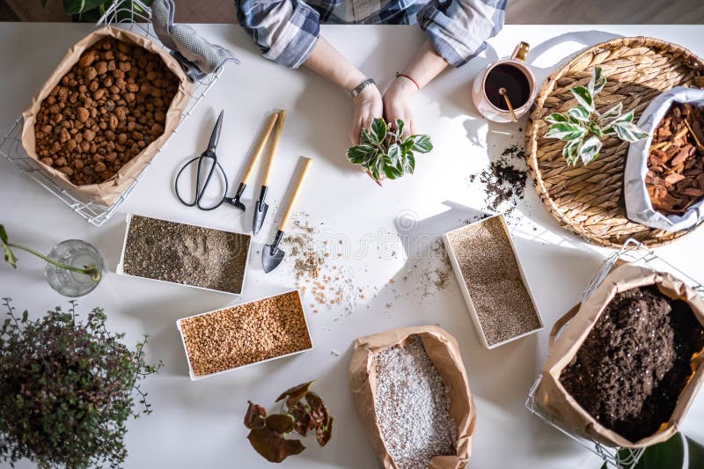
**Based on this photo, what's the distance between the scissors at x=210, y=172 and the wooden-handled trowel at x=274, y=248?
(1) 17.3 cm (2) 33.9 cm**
(1)

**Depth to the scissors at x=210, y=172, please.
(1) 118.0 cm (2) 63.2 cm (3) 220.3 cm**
(1)

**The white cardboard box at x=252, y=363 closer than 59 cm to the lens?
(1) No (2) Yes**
(1)

